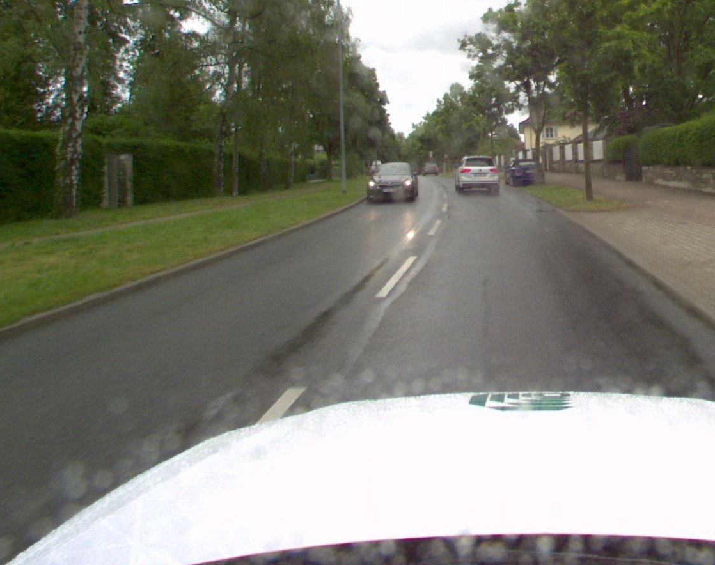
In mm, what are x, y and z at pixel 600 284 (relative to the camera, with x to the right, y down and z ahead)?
(2827, 81, 6957)

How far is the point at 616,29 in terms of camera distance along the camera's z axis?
48.0ft

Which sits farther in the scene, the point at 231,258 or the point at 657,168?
the point at 657,168

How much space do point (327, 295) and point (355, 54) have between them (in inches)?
1516

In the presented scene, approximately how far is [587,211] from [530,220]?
2202 mm

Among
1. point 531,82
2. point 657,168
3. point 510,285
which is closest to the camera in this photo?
point 510,285

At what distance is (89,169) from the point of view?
23659 mm

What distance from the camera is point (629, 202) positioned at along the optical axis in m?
15.6

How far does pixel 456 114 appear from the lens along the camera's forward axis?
61263 millimetres

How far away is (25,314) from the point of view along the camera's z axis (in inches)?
287

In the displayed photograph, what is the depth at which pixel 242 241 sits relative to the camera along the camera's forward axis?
487 inches

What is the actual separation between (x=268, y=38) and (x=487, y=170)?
459 inches

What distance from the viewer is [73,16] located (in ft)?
61.9

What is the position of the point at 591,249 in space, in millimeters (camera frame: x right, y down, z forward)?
(3811, -451, 9673)

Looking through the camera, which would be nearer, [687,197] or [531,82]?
[687,197]

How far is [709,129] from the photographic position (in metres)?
17.1

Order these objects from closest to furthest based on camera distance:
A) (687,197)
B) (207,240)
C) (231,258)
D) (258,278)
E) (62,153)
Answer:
(258,278) < (231,258) < (207,240) < (687,197) < (62,153)

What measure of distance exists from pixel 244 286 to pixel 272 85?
99.9ft

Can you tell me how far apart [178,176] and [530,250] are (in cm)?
2292

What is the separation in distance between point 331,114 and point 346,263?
140 feet

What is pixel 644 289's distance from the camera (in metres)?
6.60

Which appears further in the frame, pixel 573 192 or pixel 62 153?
pixel 573 192

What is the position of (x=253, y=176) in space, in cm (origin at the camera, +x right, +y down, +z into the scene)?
(-612, -668, 4107)
